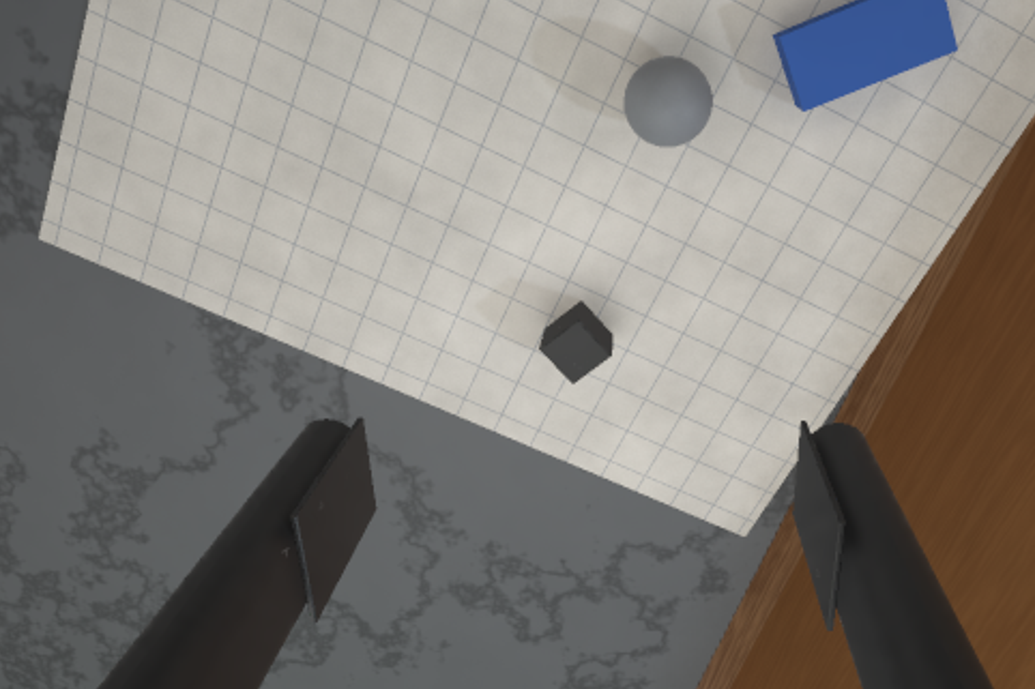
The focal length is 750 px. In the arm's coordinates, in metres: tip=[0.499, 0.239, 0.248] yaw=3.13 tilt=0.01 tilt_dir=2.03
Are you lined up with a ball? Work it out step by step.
Ball: pixel (668, 101)
Where the gripper would land: (619, 146)
Offset right in the picture ≈ 0.024 m
Offset up in the picture ≈ 0.029 m
Picture right, in the arm's axes = (cos(yaw), sin(yaw)) = (cos(3.13), sin(3.13)) = (-1.000, 0.012)
Picture up, in the arm's axes = (-sin(yaw), cos(yaw)) = (-0.012, -1.000)
Move = offset right * picture right + offset up * picture up = 0.024 * (-1.000, 0.012) + 0.029 * (-0.012, -1.000) = (-0.024, -0.029) m
Goal = tip + move = (0.499, 0.239) + (-0.024, -0.029) = (0.475, 0.210) m
Distance to move = sqrt((-0.024)^2 + (-0.029)^2) = 0.038 m
Lined up (within 0.02 m)? 0.038 >= 0.02, so no
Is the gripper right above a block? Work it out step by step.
Block: pixel (576, 342)
Where the gripper would land: (619, 146)
Offset right in the picture ≈ -0.023 m
Offset up in the picture ≈ -0.099 m
Picture right, in the arm's axes = (cos(yaw), sin(yaw)) = (cos(3.13), sin(3.13)) = (-1.000, 0.012)
Picture up, in the arm's axes = (-sin(yaw), cos(yaw)) = (-0.012, -1.000)
Move = offset right * picture right + offset up * picture up = -0.023 * (-1.000, 0.012) + (-0.099) * (-0.012, -1.000) = (0.024, 0.099) m
Goal = tip + move = (0.499, 0.239) + (0.024, 0.099) = (0.523, 0.338) m
Distance to move = sqrt(0.024^2 + 0.099^2) = 0.102 m
Lined up (within 0.02 m)? 0.102 >= 0.02, so no
